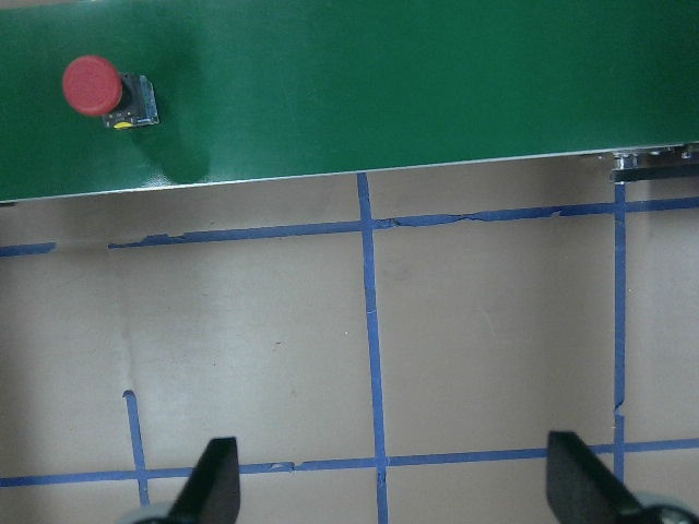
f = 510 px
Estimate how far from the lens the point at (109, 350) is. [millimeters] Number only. 506
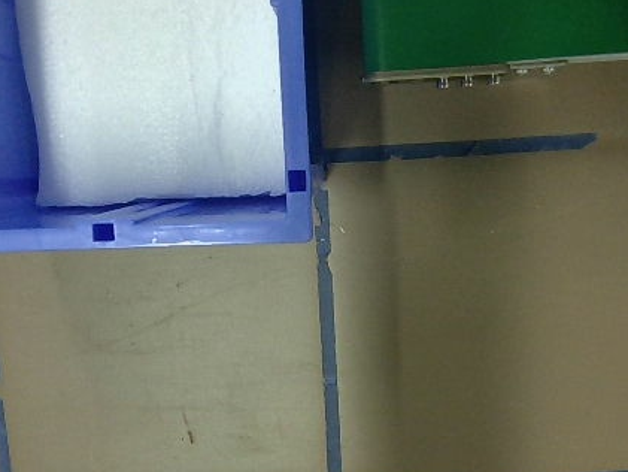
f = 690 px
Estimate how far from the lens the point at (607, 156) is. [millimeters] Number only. 460
